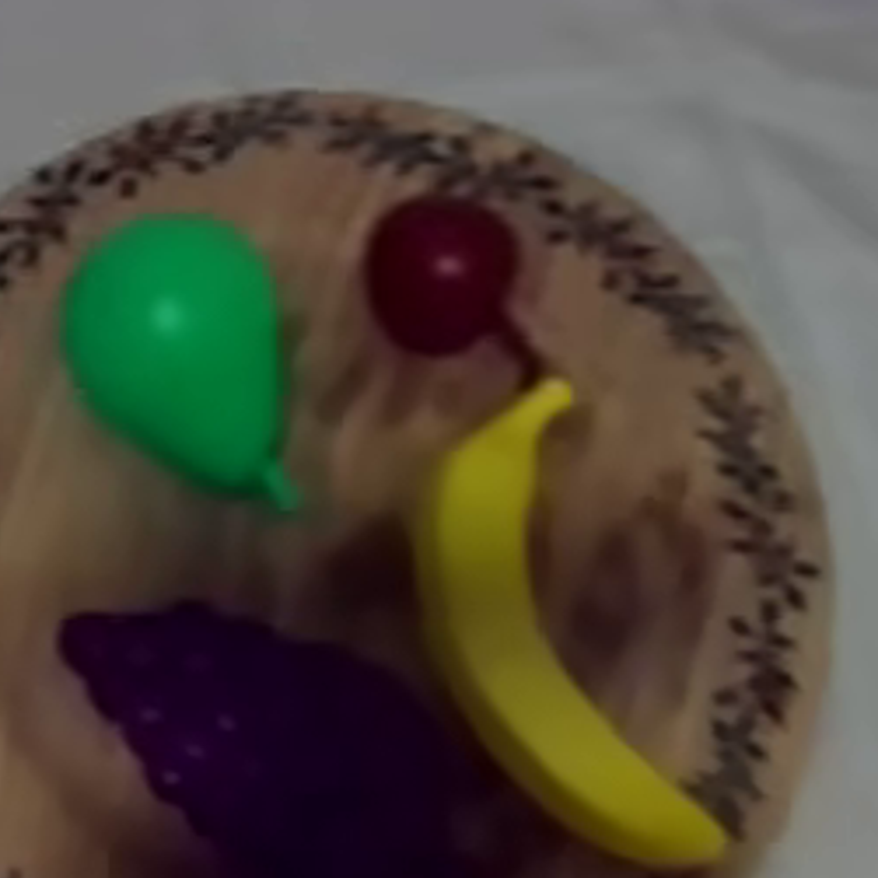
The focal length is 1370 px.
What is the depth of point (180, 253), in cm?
33.8
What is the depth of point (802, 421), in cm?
43.3
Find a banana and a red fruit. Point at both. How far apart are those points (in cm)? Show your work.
Banana: at (526, 662), depth ≈ 36.2 cm
Red fruit: at (439, 274), depth ≈ 37.4 cm
Offset across the image ≈ 11.2 cm
Depth offset = 37.4 − 36.2 = 1.2 cm
Total distance = √(offset across the image² + depth offset²) = √(11.2² + 1.2²) = 11.3 cm
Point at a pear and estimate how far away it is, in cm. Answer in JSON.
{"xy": [176, 344], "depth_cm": 33.6}
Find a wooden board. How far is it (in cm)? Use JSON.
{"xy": [348, 508], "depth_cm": 39.1}
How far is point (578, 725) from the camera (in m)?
0.361
